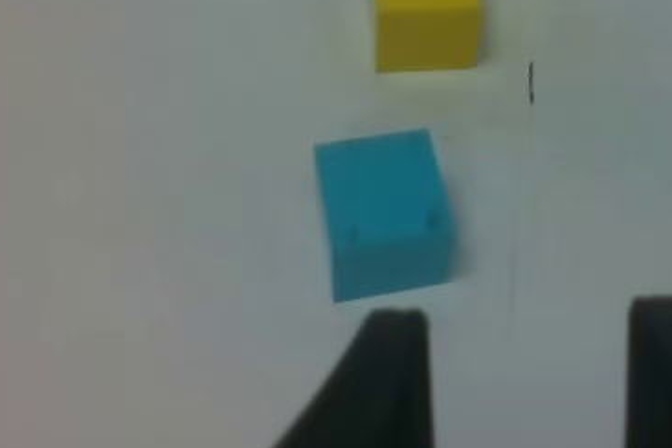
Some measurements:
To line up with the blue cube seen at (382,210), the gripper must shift left.
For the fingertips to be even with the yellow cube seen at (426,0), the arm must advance 11.8 inches.
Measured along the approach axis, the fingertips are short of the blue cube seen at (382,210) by 8.7 inches.
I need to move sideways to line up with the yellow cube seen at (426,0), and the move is 0.5 inches left.
